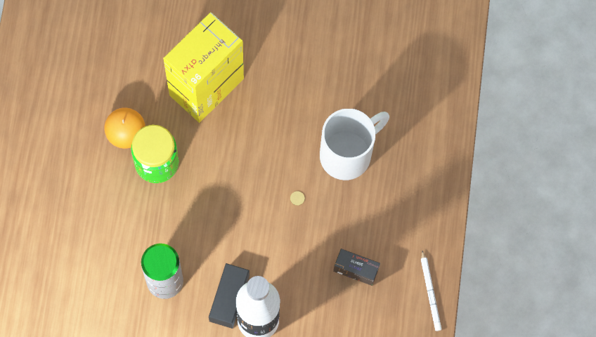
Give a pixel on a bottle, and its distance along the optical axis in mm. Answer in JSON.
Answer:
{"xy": [258, 308], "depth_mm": 2389}

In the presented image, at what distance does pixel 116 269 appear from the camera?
2.576 meters

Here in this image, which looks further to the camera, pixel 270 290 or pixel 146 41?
pixel 146 41

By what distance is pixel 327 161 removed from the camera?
2566 mm

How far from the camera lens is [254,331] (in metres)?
2.482

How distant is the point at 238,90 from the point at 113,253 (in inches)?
12.16

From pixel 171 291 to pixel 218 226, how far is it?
0.436ft

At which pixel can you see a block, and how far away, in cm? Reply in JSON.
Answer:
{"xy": [228, 295], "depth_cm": 252.8}

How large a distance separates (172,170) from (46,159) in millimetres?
194

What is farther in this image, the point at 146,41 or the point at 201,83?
the point at 146,41

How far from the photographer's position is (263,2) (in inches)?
106.02

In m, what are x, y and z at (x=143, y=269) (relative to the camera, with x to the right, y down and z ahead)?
(-0.213, 0.140, 2.443)

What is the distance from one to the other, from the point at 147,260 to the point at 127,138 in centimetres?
22.2

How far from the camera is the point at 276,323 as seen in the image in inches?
98.63

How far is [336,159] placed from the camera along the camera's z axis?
2.526m

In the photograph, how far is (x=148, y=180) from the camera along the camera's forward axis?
2601mm

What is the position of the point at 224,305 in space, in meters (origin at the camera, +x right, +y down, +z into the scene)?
(-0.105, 0.196, 2.524)

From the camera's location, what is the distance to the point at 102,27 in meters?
2.677

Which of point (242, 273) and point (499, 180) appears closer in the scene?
point (242, 273)
